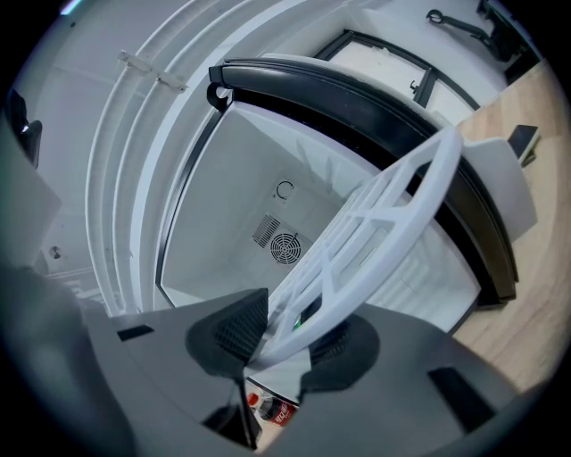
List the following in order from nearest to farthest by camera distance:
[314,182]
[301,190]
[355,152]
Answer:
[355,152] → [314,182] → [301,190]

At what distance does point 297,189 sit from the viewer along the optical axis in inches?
12.77

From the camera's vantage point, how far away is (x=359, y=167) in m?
0.103

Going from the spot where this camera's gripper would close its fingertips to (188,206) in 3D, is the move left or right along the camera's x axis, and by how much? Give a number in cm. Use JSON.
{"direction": "left", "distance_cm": 14.5}

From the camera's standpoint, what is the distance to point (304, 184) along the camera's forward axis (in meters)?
0.317

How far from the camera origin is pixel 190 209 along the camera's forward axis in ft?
0.620

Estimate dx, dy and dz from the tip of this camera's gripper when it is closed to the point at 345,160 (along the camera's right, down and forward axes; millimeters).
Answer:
(61, -110, 1)

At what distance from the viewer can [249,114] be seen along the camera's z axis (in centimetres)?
13.4

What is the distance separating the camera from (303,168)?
0.731ft

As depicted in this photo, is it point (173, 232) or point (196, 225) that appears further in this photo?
point (196, 225)

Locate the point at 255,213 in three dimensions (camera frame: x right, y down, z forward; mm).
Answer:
(-82, -29, 362)

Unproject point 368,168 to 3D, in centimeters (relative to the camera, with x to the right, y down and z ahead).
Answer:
(7.2, -4.8, 10.1)

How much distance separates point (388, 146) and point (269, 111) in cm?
12.4

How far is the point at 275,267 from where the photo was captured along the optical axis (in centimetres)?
35.6

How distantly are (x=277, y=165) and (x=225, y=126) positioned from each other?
166 millimetres

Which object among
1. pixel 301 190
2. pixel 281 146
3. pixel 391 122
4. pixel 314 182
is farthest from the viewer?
pixel 301 190

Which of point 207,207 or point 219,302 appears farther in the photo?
point 207,207

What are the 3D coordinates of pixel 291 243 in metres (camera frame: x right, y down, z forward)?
(0.014, 0.047, 0.332)

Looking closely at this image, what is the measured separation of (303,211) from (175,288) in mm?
348

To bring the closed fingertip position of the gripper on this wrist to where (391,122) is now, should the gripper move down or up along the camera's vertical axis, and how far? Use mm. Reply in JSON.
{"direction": "up", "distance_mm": 120}

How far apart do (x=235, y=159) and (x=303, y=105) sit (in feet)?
0.474

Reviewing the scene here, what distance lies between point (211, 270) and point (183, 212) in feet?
0.727

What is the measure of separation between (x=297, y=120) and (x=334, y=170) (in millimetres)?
69

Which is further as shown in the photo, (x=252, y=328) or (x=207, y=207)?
(x=207, y=207)

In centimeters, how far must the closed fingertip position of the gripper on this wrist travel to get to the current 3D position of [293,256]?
23.0

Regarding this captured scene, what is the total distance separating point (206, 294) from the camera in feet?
0.889

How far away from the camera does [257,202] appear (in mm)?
346
